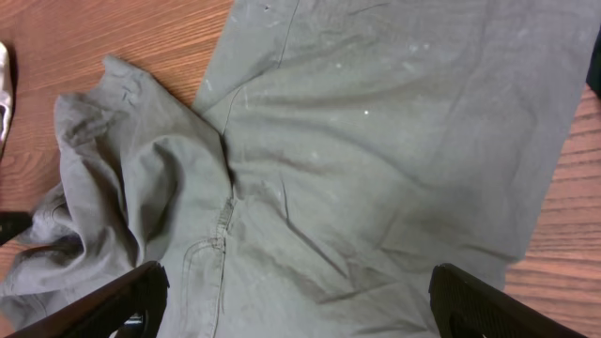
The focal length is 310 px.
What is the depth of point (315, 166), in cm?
27.5
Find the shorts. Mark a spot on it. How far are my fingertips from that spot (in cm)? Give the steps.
Where the fingertips would meet: at (297, 279), depth ≈ 9.5 cm
Shorts: at (377, 141), depth ≈ 25.6 cm
Forward = object depth - fingertip depth = 25.6 - 9.5 = 16.1 cm
Right of the fingertips ≈ 6.7 cm
Down from the fingertips ≈ -5.7 cm
Distance = sqrt(forward^2 + right^2 + down^2) = sqrt(16.1^2 + 6.7^2 + (-5.7)^2) = 18.3 cm
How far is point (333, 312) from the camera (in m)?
0.267
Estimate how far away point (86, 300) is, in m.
0.066
